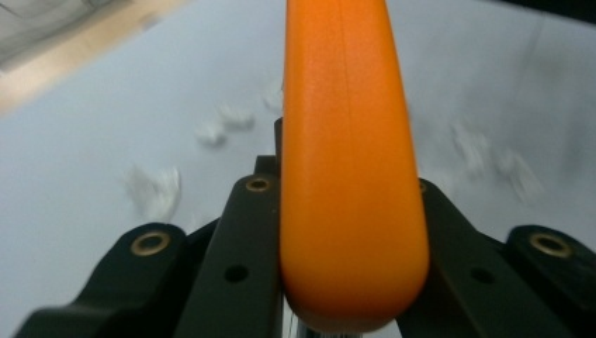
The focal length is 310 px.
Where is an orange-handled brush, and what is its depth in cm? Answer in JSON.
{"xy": [354, 247], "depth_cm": 6.1}
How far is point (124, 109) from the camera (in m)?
0.28
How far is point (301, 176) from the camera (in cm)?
6.8
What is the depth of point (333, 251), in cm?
6.1
